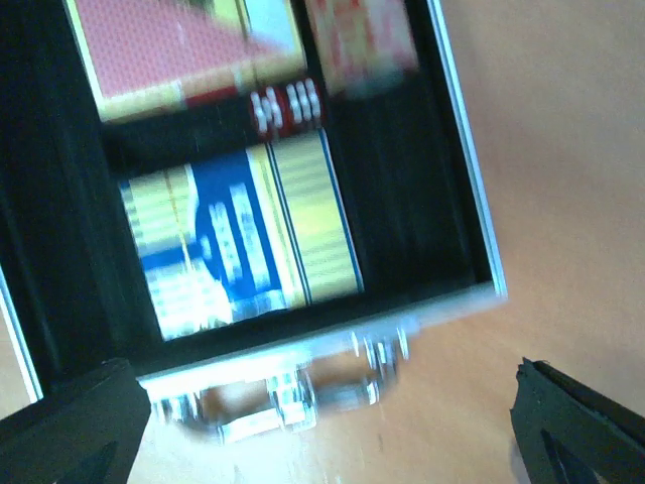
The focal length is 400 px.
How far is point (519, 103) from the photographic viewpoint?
193mm

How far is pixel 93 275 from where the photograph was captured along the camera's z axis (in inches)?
6.98

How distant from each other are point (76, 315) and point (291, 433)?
0.384ft

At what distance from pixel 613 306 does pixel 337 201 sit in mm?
156

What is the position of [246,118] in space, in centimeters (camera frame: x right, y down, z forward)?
(-3.4, -5.4, 17.3)

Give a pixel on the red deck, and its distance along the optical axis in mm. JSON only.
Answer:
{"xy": [171, 50], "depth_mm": 161}

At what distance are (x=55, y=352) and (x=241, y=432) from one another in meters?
0.093

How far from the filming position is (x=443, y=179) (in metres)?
0.171

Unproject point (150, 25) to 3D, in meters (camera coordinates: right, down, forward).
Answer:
(-0.071, -0.089, 0.160)

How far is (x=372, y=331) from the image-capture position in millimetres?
165

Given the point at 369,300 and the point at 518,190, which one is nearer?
the point at 369,300

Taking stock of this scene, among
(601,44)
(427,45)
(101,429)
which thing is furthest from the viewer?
(601,44)

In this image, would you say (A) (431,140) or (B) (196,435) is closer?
(A) (431,140)

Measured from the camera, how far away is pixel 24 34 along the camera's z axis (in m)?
0.179

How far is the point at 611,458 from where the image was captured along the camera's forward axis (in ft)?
0.204

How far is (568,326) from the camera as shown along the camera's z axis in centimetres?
20.1

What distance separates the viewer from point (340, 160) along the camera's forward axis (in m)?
0.172

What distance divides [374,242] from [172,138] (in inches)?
4.04
